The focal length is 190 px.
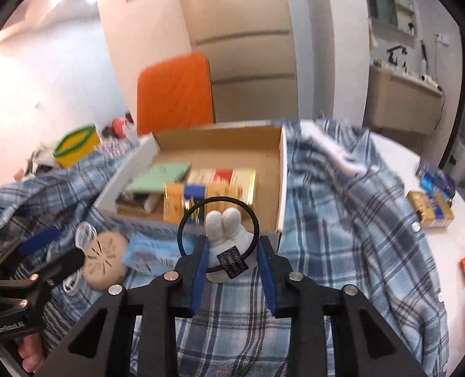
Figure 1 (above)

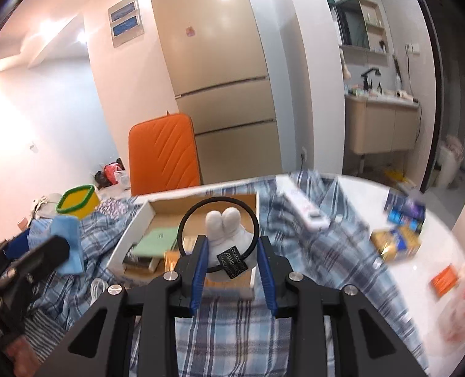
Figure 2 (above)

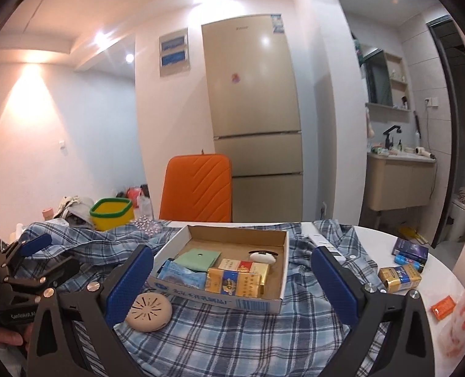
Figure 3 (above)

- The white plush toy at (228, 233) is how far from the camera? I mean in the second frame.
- Its depth is about 11.2 cm.
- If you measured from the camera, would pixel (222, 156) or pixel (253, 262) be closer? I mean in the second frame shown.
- I'd say pixel (253, 262).
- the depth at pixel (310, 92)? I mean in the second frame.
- Around 95.8 cm.
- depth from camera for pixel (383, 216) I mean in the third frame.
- The depth is 149.9 cm.
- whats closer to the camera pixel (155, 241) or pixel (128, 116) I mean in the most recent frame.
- Looks like pixel (155, 241).
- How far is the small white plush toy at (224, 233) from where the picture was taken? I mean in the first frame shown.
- I'd estimate 11.3 cm.
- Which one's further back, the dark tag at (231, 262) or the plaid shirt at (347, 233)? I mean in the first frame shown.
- The plaid shirt is further.
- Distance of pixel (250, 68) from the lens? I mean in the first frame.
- It's roughly 82.1 cm from the lens.
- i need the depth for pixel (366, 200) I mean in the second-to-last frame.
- 31.7 cm.
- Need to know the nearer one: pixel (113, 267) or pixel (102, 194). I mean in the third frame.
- It looks like pixel (113, 267) is nearer.
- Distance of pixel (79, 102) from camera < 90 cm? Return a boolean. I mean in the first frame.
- false
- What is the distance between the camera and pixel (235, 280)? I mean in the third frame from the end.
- About 16.1 cm.
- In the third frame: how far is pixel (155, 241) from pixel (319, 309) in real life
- I'd say 40.9 cm.
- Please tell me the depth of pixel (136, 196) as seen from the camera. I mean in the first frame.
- Pixel (136, 196) sits about 23.5 cm away.
